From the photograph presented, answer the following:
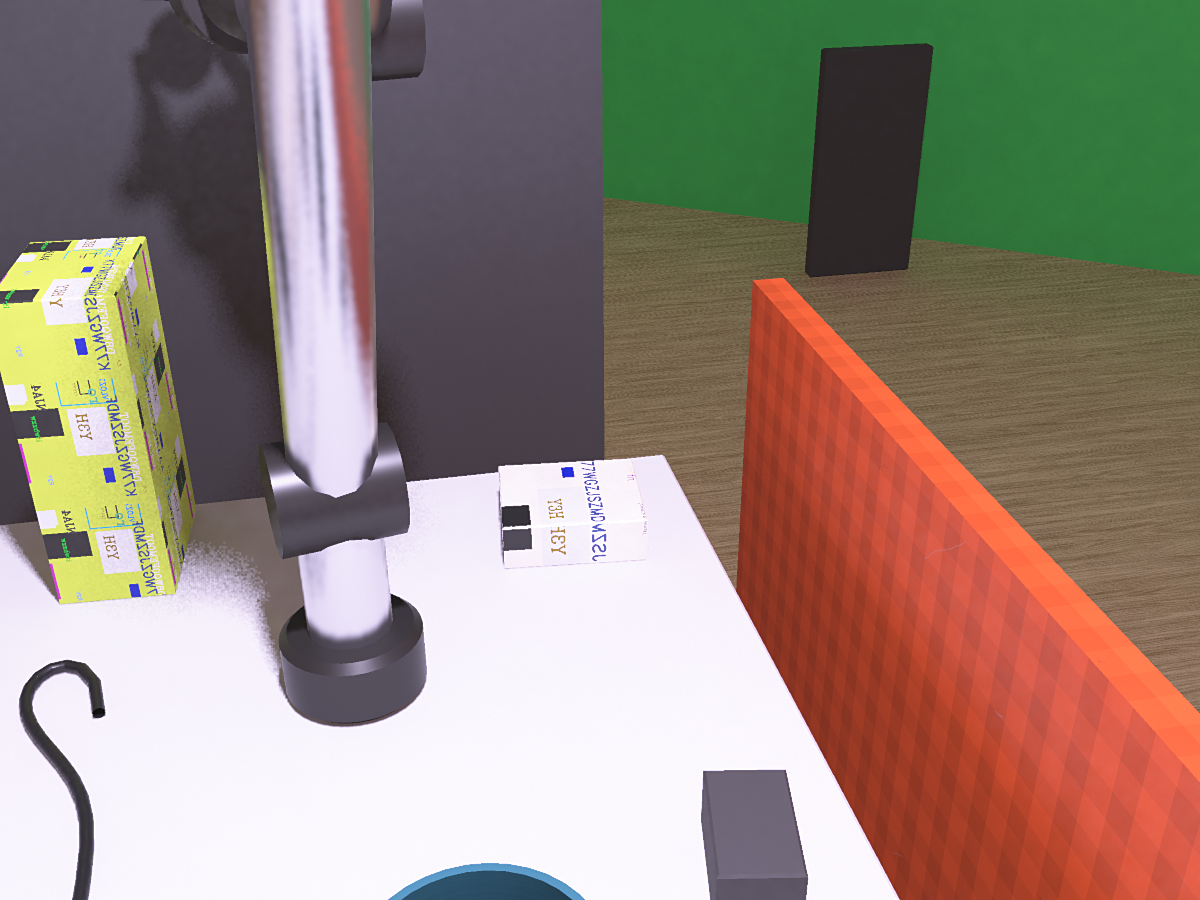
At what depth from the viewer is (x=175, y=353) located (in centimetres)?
96.9

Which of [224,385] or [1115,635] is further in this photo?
[224,385]

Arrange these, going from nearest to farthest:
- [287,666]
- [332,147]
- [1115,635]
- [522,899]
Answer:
[522,899], [332,147], [1115,635], [287,666]

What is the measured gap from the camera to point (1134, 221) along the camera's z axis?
3227 millimetres

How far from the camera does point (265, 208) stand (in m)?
0.44

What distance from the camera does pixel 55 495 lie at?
64.4 cm

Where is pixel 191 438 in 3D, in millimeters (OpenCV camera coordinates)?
(-326, -9, 1004)

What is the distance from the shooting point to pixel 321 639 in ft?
1.91

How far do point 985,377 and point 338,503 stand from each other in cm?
234.8

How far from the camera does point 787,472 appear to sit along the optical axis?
2.488 feet

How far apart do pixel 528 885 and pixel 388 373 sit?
0.68 meters

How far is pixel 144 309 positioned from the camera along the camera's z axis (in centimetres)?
66.1

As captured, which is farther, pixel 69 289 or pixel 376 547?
pixel 69 289

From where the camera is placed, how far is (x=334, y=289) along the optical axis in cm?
46.0

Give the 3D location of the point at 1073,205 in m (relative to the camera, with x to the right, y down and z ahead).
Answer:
(1.233, -0.637, 3.273)

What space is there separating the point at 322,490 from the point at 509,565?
0.18 m

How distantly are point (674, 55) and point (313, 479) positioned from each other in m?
3.25
